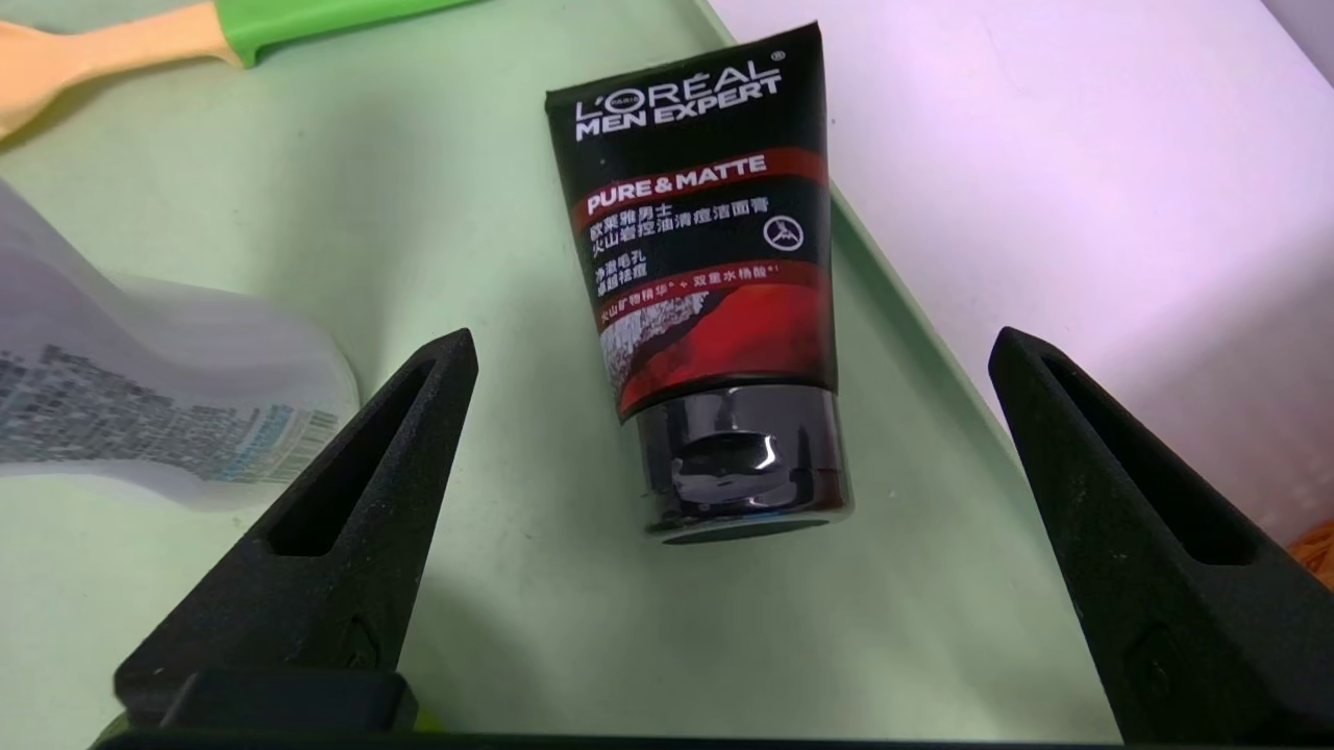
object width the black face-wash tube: 5.4 cm
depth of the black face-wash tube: 14.8 cm
